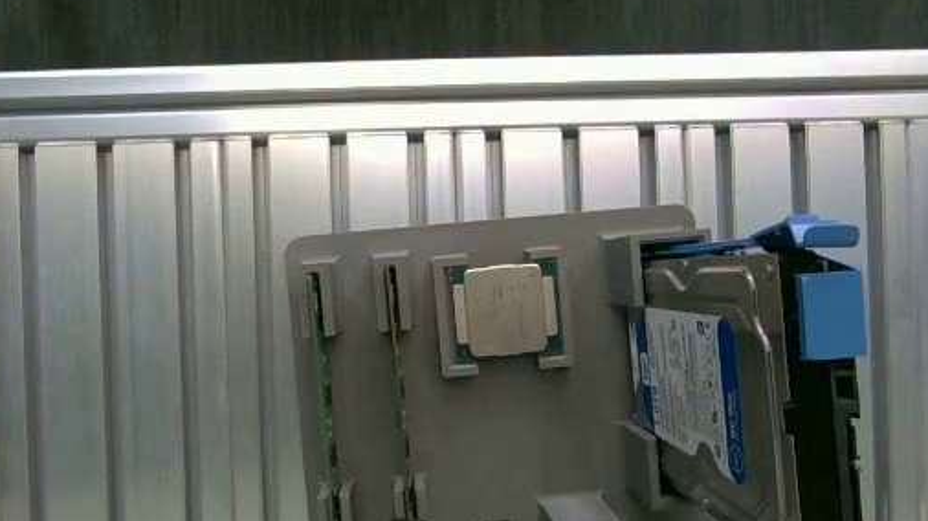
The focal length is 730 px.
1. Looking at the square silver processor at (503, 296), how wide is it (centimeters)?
3.8
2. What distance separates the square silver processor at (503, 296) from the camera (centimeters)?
34.9
